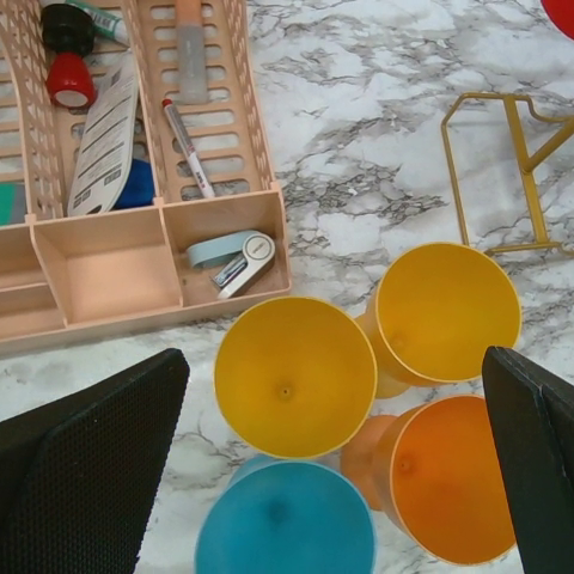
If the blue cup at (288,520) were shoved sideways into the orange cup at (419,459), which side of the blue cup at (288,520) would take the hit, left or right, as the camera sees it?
right
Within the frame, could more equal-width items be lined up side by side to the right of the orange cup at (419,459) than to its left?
no
